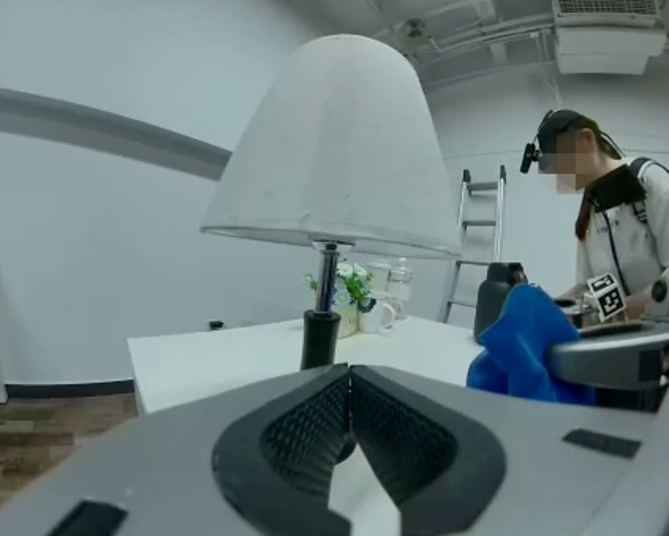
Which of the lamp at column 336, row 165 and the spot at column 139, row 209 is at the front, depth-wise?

the lamp at column 336, row 165

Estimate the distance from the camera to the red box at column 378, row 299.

no red box in this image

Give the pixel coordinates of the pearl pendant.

not found

